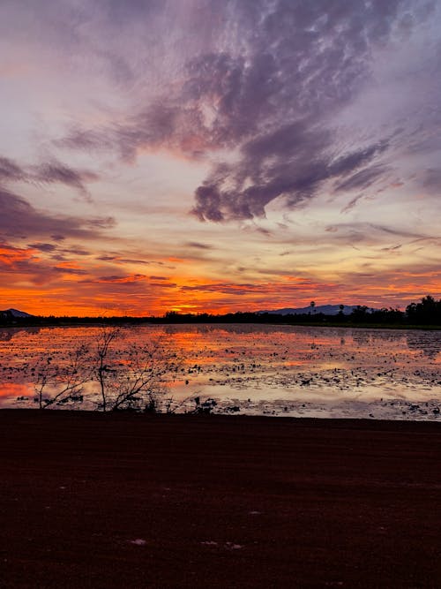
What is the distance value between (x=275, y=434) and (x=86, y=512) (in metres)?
5.90

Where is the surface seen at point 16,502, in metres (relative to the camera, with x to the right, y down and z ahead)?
(-2.86, 2.92, 6.25)

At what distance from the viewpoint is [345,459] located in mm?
8688

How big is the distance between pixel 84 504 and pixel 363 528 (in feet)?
12.3

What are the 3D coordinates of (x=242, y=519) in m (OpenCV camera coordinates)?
(0.28, 2.91, 5.77)

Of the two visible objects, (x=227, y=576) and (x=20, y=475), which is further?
(x=20, y=475)

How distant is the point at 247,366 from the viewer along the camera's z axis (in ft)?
101

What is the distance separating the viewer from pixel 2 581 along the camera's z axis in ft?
14.1

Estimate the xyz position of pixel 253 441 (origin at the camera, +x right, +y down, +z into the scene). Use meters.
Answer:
(0.75, 3.36, 10.15)

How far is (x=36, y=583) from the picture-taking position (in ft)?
14.1

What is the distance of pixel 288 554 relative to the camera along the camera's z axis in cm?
486

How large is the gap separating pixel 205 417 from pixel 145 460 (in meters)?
5.13

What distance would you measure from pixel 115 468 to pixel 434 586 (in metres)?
5.42

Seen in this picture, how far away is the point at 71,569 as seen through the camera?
4.54m

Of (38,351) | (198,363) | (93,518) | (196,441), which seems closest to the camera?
(93,518)

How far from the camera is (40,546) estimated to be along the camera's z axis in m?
4.98

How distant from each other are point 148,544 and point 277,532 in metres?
1.55

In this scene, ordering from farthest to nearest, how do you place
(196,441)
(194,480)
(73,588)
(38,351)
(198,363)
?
1. (38,351)
2. (198,363)
3. (196,441)
4. (194,480)
5. (73,588)

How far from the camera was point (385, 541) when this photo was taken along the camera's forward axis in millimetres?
5160

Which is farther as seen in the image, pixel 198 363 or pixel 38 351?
pixel 38 351

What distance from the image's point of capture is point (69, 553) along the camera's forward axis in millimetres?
4836

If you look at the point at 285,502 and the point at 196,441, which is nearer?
the point at 285,502

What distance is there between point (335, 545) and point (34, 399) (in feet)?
55.3
